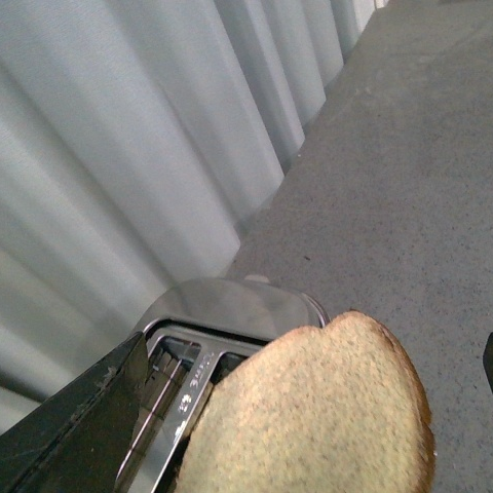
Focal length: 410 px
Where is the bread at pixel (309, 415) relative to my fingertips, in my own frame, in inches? Right by 0.3 inches / down by 3.0 inches / forward by 1.5 inches
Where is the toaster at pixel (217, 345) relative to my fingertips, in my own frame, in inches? Left by 1.8 inches / down by 4.8 inches / forward by 5.0 inches
